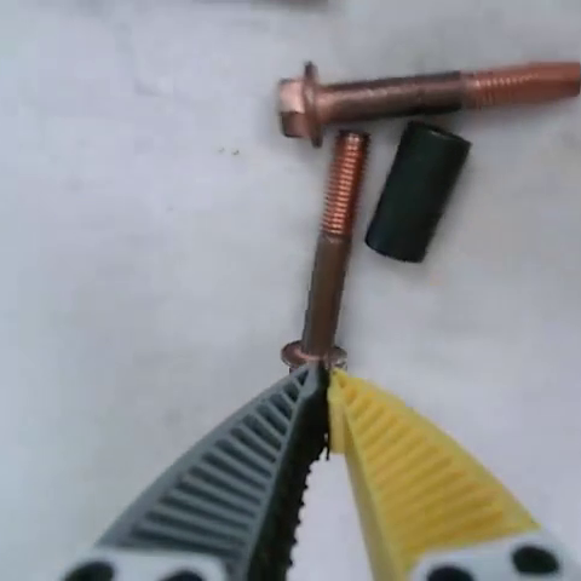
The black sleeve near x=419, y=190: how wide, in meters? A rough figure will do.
0.02
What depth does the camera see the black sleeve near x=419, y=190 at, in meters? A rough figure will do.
0.16
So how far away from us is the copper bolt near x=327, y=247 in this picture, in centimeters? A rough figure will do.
17
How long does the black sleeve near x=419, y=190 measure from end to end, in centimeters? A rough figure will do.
4
